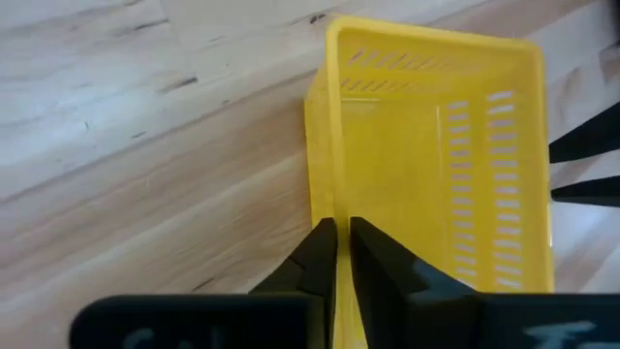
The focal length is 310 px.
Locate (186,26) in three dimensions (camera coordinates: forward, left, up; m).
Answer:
(0.138, 0.056, 0.067)

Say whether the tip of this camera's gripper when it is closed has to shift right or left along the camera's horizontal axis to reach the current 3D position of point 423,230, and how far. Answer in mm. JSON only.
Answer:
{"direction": "right", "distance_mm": 55}

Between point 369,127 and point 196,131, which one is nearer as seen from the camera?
point 196,131

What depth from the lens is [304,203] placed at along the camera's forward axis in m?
0.163

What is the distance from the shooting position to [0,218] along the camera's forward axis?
11.2 cm

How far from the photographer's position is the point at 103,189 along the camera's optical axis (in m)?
0.126

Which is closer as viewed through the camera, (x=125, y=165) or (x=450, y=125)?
(x=125, y=165)

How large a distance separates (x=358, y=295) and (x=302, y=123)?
9.7cm

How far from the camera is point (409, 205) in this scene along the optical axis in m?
0.182

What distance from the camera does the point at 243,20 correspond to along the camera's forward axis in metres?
0.149

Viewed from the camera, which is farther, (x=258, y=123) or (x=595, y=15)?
(x=595, y=15)

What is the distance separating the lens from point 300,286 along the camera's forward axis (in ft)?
0.201

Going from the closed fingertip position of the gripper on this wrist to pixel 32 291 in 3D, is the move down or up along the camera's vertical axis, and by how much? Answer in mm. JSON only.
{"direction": "down", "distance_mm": 23}

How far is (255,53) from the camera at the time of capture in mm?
151

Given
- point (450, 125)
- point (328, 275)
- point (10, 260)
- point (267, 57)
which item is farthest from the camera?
point (450, 125)

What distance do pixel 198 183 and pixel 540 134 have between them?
159 millimetres

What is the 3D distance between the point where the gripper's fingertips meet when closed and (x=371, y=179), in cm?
6.9

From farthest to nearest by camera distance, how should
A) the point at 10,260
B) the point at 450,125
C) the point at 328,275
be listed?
1. the point at 450,125
2. the point at 10,260
3. the point at 328,275

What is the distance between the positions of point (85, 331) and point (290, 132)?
0.131 metres

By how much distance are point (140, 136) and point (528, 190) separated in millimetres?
179

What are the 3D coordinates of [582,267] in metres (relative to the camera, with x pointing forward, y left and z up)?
(0.279, -0.242, -0.080)

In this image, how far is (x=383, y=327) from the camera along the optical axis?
70mm

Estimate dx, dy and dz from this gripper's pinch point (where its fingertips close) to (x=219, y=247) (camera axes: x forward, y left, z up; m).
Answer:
(0.036, 0.053, -0.013)

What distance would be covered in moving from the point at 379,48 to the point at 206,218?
4.06 inches

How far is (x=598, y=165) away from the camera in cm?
28.8

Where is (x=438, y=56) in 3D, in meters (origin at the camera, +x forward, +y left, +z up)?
(0.132, -0.053, 0.051)

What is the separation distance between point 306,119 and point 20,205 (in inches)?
4.71
